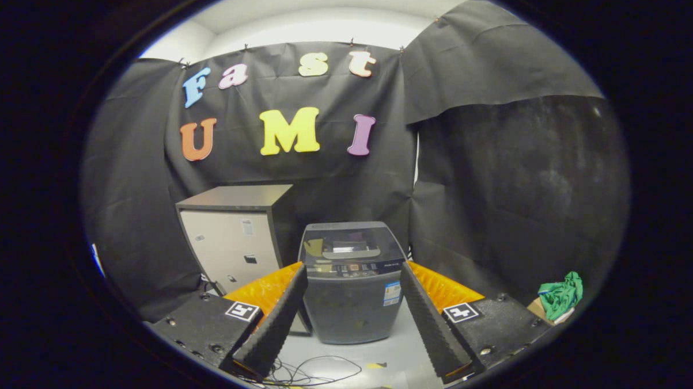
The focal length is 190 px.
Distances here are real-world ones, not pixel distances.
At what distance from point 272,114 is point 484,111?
1.000 m

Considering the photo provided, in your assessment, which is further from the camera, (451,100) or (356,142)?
(356,142)

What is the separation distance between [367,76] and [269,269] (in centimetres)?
114.1

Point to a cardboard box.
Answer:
[540,311]

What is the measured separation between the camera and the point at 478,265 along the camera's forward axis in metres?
0.602

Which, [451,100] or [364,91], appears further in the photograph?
[364,91]

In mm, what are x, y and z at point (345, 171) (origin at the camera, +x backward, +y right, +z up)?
(-995, -7, 140)

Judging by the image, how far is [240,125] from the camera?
33.31 inches

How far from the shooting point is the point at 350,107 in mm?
916

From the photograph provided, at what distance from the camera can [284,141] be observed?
0.902 m

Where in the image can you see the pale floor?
(398,351)

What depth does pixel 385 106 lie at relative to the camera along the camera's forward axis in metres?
0.949

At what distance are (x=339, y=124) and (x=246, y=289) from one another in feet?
3.200

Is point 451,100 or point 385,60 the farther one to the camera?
point 385,60

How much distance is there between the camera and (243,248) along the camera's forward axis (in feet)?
1.341

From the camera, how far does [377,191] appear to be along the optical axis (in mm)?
1050

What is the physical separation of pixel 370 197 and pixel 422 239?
0.413 metres

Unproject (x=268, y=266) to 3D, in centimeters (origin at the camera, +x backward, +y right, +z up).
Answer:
(-42.5, -21.0, -21.6)

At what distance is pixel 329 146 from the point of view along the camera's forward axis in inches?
37.41
